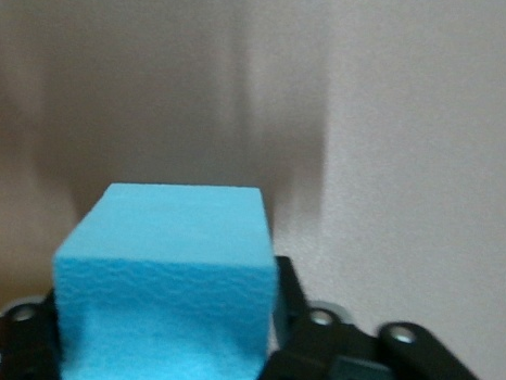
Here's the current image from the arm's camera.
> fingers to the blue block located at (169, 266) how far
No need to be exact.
approximately 6 centimeters
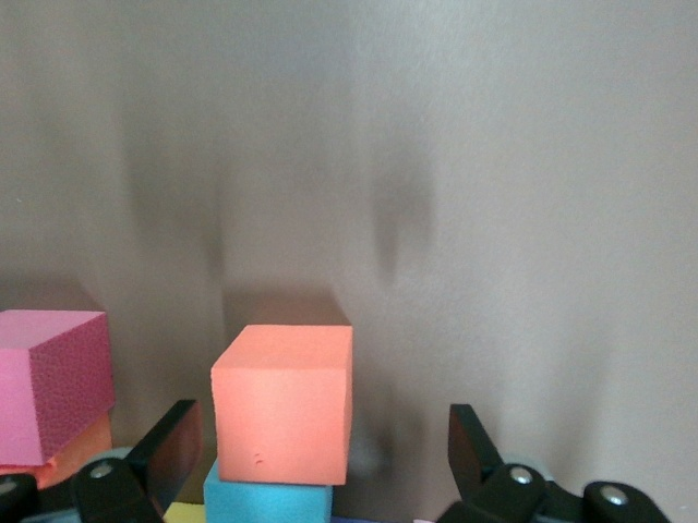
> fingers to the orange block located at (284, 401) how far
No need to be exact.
approximately 3 centimeters
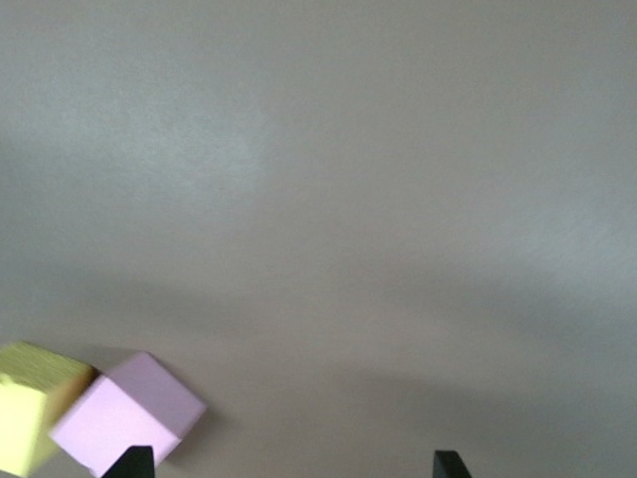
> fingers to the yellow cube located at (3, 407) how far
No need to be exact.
approximately 24 centimeters
